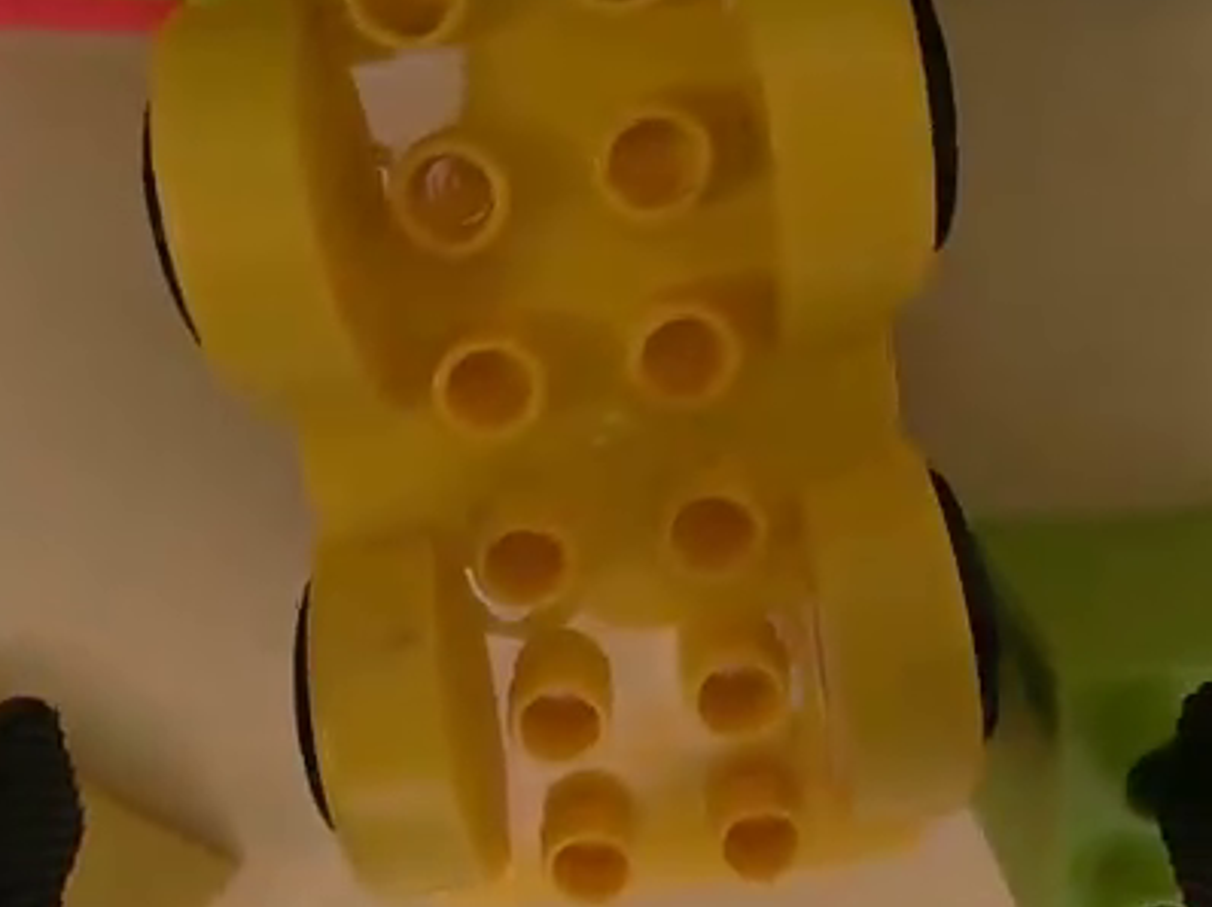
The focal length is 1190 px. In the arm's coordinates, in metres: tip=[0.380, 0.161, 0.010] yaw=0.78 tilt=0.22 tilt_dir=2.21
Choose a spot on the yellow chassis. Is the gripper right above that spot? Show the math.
Yellow chassis: pixel (610, 394)
Spot straight below the gripper: (619, 693)
Error right in the picture ≈ 0.000 m
Error up in the picture ≈ 0.028 m
Picture right, in the arm's axes = (cos(yaw), sin(yaw)) = (cos(0.78), sin(0.78)) = (0.711, 0.703)
Picture up, in the arm's axes = (-sin(yaw), cos(yaw)) = (-0.703, 0.711)
Move = error right * picture right + error up * picture up = 0.000 * (0.711, 0.703) + 0.028 * (-0.703, 0.711) = (-0.020, 0.020) m
Target = tip + move = (0.380, 0.161) + (-0.020, 0.020) = (0.360, 0.181) m
Distance to move = sqrt((-0.020)^2 + 0.020^2) = 0.028 m
Lined up (within 0.02 m)? 0.028 >= 0.02, so no
